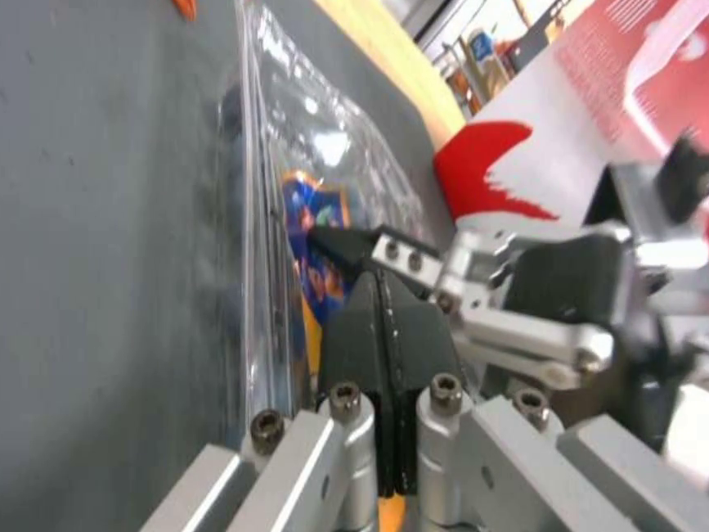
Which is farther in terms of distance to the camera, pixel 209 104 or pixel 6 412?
pixel 209 104

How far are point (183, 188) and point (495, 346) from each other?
0.379 feet

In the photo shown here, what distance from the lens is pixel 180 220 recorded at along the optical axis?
5.32 inches

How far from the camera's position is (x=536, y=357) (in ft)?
0.40

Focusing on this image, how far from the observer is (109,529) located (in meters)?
0.09

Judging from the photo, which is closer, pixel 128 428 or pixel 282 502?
pixel 282 502

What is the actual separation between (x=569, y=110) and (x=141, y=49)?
0.32m

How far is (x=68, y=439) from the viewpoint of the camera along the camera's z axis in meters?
0.09

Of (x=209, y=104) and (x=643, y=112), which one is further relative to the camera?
(x=643, y=112)

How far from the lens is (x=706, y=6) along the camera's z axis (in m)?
0.28

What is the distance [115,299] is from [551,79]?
0.37 meters

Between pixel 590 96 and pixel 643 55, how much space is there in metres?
0.04

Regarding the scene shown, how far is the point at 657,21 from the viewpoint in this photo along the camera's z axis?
11.95 inches

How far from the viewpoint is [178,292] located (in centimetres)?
12.3

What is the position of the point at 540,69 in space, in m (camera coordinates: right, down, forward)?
(0.173, -0.136, 0.374)

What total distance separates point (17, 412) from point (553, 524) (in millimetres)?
104

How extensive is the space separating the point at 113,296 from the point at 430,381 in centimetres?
8.6

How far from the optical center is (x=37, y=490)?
79 millimetres

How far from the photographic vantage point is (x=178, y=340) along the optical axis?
117mm

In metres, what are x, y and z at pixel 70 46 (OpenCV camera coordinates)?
(-0.095, -0.055, 0.129)

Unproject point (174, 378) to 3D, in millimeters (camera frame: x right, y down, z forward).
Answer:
(-51, 24, 112)

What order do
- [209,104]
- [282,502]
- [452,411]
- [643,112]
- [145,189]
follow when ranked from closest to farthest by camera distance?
1. [282,502]
2. [452,411]
3. [145,189]
4. [209,104]
5. [643,112]

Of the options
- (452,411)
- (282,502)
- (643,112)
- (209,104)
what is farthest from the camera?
(643,112)
